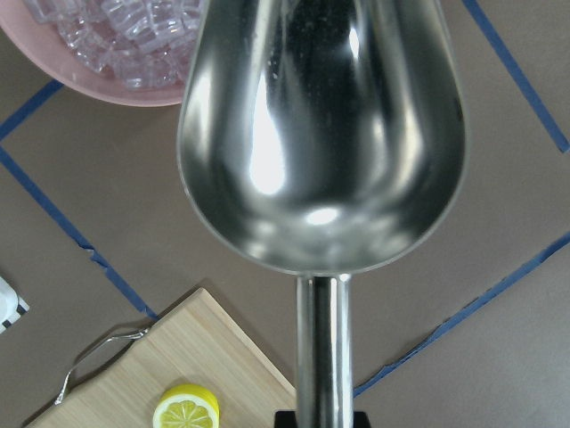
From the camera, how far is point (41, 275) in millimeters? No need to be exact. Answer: 378 mm
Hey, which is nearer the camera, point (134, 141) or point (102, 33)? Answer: Point (102, 33)
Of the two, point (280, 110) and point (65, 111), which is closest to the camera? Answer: Point (280, 110)
